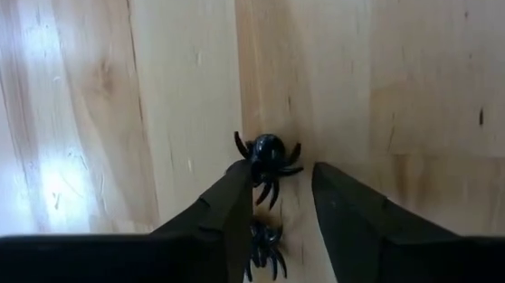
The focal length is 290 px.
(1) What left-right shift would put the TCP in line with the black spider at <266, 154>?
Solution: Left by 0.3 inches.
